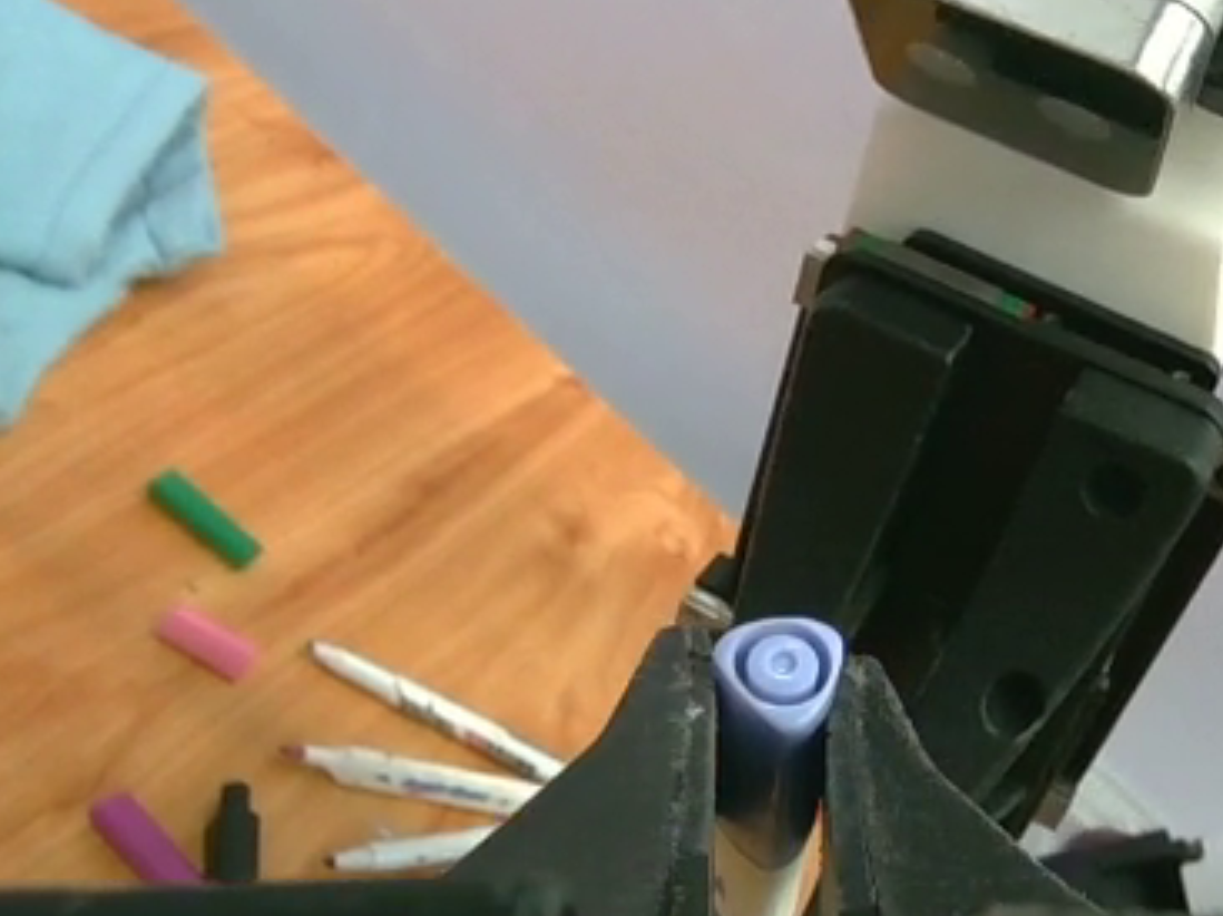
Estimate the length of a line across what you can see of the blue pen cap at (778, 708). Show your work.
Physical span ~ 2.5 cm
Opposite edges: (778, 620), (778, 864)
Span in the image = 864 - 620 = 244 px
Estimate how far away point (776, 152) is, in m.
0.652
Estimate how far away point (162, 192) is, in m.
0.506
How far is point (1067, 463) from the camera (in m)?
0.170
